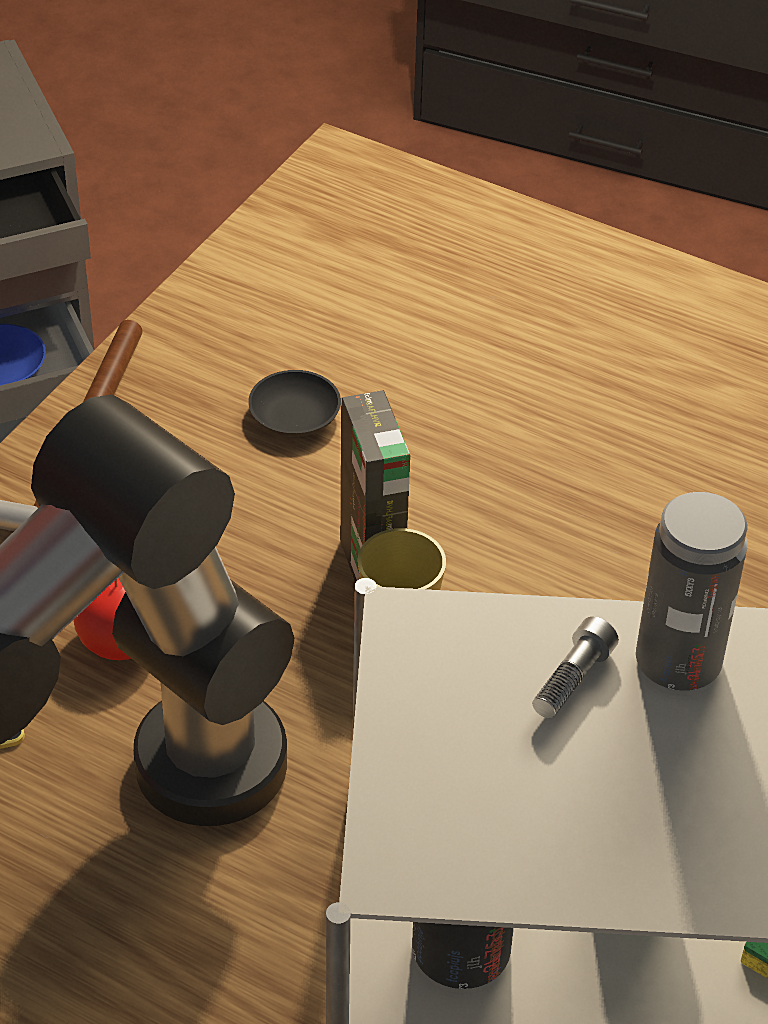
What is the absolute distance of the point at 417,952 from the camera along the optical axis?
167.5 centimetres

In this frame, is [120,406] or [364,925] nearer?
[120,406]

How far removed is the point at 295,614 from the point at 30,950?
1.349 ft

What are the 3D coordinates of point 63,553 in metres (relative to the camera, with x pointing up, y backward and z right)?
(-0.029, -1.506, -0.226)

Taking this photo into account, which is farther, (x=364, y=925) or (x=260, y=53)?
(x=260, y=53)

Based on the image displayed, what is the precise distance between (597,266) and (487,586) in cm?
48.6

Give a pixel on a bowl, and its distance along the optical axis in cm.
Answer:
(294,402), 214.2 cm

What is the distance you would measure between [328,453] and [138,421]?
1.952 ft

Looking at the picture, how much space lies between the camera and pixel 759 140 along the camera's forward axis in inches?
137.42

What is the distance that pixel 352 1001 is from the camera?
5.472 ft

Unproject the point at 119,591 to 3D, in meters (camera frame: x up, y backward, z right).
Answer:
(-0.070, -1.867, -0.231)

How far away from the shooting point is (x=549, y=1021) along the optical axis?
1659 millimetres

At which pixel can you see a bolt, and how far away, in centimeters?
(576, 664), 155.6 centimeters

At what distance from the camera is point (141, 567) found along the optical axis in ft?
4.879

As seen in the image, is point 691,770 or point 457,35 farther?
point 457,35

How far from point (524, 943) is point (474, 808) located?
25.8cm

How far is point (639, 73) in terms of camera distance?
135.80 inches

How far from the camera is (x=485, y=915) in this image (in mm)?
1434

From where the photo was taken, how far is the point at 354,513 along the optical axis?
6.305 feet
